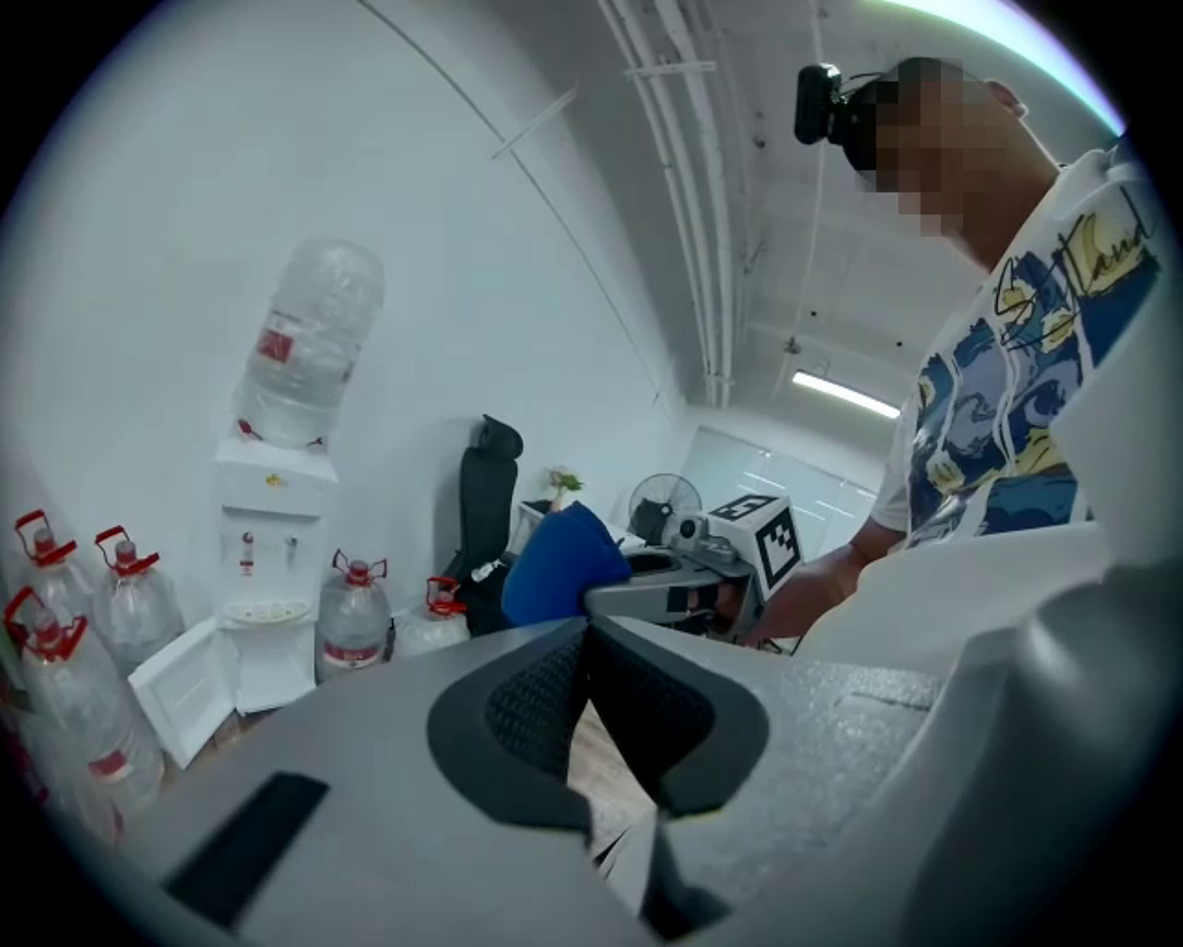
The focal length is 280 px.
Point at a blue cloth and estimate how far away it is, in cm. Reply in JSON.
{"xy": [573, 553], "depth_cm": 18.7}
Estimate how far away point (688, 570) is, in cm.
21.1
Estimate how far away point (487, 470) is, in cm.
115.7
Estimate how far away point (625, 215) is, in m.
1.480
